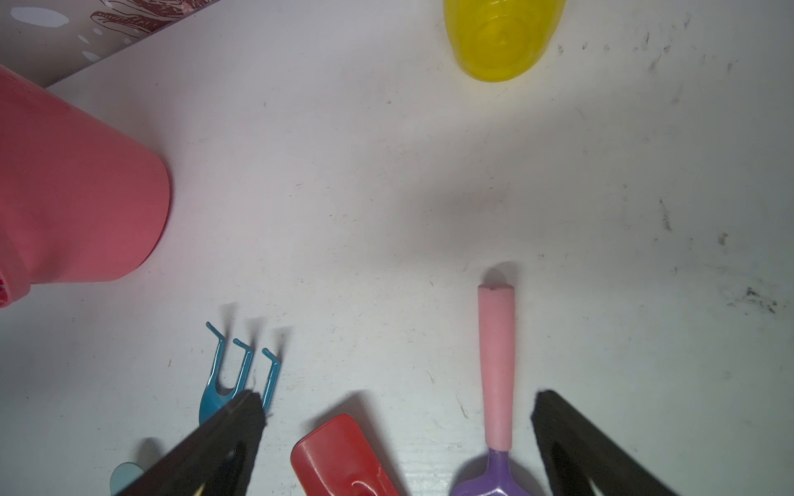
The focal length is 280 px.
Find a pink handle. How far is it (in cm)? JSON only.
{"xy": [497, 295], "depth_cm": 19.4}
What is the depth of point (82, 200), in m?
0.243
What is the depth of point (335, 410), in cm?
23.4
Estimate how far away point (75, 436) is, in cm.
30.6
